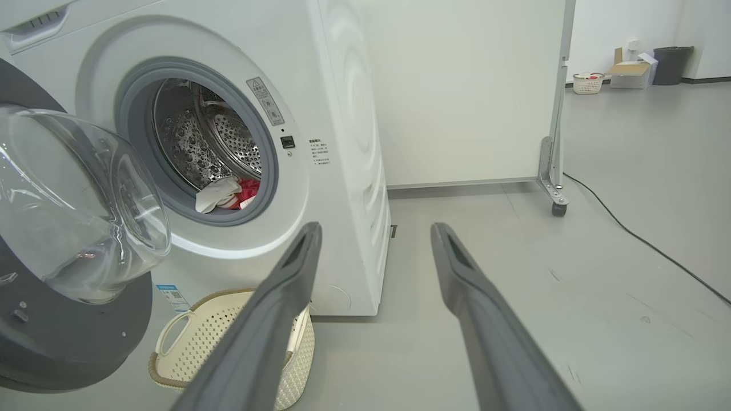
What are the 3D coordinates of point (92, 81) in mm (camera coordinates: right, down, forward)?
(-450, -201, 447)

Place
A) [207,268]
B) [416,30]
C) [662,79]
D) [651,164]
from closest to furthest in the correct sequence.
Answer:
[207,268] → [416,30] → [651,164] → [662,79]

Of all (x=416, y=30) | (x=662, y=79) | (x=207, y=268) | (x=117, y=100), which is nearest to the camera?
(x=117, y=100)

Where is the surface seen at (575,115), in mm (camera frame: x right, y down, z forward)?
(1354, -563, 1781)

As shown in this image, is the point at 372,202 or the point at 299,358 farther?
the point at 372,202

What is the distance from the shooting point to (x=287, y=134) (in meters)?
0.453

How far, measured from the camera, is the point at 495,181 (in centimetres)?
105.6

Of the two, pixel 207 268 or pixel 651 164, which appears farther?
pixel 651 164

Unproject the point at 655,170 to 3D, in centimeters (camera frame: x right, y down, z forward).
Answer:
(113.6, -12.4, 106.1)

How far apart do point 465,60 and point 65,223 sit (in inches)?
37.14

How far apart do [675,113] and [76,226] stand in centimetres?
253.5

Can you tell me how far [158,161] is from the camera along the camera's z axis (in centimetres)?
55.8

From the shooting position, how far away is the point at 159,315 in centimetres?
78.7

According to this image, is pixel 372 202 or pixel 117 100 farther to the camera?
pixel 372 202

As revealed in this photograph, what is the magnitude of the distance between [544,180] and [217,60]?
1052 millimetres

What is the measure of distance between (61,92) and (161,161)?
184 millimetres

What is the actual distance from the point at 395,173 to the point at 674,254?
32.73 inches

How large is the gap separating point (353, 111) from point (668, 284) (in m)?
0.818

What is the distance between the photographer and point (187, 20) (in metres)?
0.366

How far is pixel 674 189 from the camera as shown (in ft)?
3.078

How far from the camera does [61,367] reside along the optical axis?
0.249 m

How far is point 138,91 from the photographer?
453mm

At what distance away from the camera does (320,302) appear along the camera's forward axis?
2.085ft
